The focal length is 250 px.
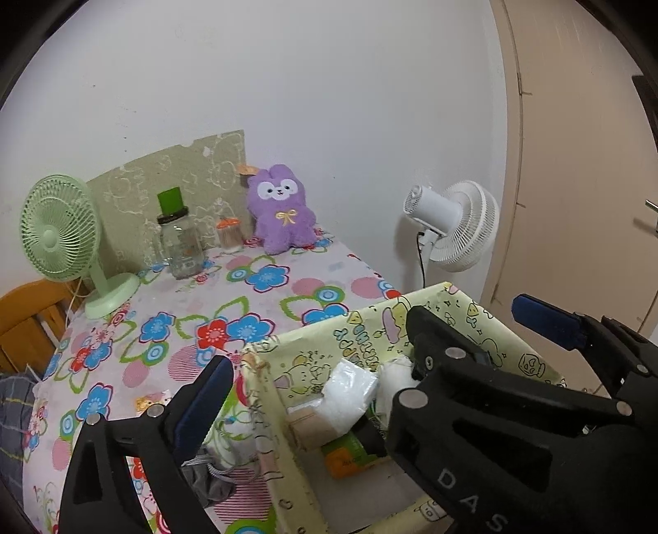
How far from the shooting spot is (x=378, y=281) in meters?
0.42

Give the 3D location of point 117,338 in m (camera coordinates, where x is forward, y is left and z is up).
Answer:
(0.320, 0.378, -0.089)

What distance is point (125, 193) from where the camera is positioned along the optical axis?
0.43 meters

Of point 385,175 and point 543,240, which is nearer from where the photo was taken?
point 385,175

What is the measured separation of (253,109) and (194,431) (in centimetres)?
64.3

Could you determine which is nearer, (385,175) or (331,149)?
(331,149)

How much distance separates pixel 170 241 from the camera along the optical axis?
1.392ft

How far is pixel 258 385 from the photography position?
0.15m

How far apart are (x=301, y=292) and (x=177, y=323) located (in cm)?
21.2

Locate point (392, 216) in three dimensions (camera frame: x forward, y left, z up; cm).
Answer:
(78.7, -19.7, 23.1)

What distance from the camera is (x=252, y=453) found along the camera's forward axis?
0.620 ft

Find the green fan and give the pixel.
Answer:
(61,229)

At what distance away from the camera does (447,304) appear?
0.736ft

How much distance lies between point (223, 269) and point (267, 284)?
135 millimetres

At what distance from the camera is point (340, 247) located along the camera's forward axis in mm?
535

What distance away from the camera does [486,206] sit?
1.817 ft

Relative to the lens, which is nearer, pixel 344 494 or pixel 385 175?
pixel 344 494

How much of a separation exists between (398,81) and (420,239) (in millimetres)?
500
